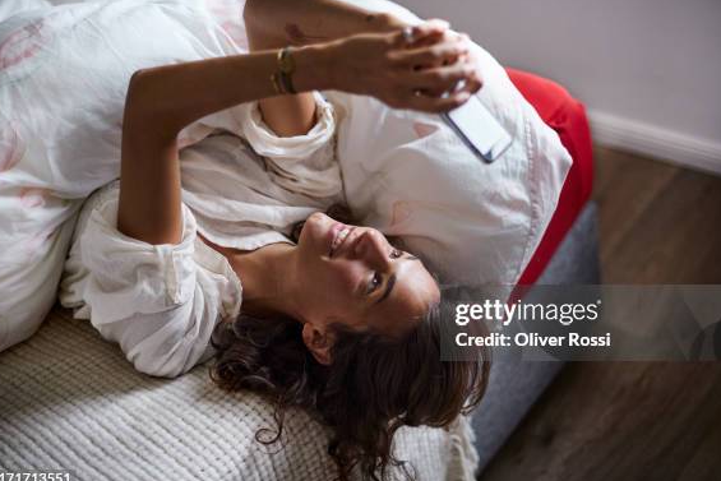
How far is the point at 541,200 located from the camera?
1250mm

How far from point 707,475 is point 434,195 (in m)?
0.85

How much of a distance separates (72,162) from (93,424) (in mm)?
386

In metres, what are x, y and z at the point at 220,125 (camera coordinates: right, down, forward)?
(-0.23, -0.19, 1.28)

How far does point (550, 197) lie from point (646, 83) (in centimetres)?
99

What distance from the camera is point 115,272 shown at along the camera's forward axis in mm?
1116

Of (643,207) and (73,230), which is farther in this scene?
(643,207)

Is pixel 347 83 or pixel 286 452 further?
pixel 286 452

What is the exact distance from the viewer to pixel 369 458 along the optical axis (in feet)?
3.94

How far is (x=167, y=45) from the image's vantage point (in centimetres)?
122

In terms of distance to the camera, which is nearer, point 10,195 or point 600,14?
point 10,195

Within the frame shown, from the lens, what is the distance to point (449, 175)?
120 cm

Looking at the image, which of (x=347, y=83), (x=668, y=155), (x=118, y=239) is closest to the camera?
(x=347, y=83)

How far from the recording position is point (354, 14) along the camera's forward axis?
1.14 m

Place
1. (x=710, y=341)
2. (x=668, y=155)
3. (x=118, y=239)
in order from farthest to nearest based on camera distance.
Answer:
(x=668, y=155) > (x=710, y=341) > (x=118, y=239)

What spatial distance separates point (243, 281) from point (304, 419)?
0.24 metres

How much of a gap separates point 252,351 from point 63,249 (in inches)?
13.8

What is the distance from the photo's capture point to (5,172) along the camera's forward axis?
3.75 ft

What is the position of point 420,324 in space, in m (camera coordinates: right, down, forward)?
(0.09, 0.13, 1.17)

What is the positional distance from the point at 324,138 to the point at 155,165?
301 millimetres

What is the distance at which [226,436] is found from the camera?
1.11 m

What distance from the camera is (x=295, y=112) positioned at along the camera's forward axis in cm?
125

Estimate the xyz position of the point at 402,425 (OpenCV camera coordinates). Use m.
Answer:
(0.07, 0.29, 1.24)
